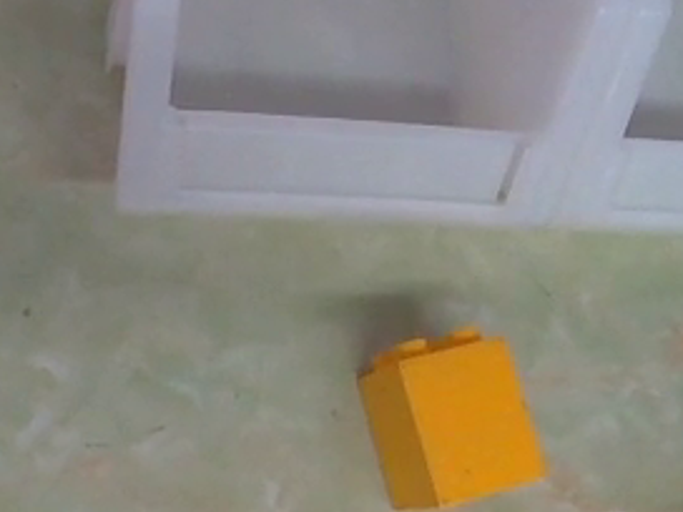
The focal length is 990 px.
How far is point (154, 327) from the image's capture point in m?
0.27

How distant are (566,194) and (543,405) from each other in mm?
66

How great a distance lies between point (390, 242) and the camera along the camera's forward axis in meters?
0.30

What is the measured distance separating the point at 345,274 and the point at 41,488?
105 mm

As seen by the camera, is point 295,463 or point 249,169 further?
point 295,463

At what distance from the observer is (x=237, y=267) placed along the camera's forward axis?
0.28 metres

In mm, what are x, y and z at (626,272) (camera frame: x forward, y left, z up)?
(324, -89, -5)

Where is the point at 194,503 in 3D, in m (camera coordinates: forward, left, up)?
(0.260, 0.039, -0.066)

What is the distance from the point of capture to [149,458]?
259 mm

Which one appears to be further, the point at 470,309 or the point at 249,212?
the point at 470,309

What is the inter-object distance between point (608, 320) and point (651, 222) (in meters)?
0.04

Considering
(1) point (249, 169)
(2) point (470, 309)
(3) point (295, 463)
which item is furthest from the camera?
(2) point (470, 309)

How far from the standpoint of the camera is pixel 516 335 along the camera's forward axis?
30.5 centimetres

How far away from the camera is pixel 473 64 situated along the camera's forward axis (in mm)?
305

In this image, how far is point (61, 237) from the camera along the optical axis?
26.8cm

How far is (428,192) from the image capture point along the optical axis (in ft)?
0.88

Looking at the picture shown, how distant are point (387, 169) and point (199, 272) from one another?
6.1 cm

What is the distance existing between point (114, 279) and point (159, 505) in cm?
6.3

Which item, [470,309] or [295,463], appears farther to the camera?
[470,309]

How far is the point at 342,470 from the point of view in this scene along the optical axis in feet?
0.90

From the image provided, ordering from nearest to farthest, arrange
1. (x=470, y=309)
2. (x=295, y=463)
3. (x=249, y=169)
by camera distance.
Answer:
(x=249, y=169)
(x=295, y=463)
(x=470, y=309)

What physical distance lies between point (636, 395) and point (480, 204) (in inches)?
3.40

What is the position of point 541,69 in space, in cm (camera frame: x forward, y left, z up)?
(26.5, -5.1, 4.9)
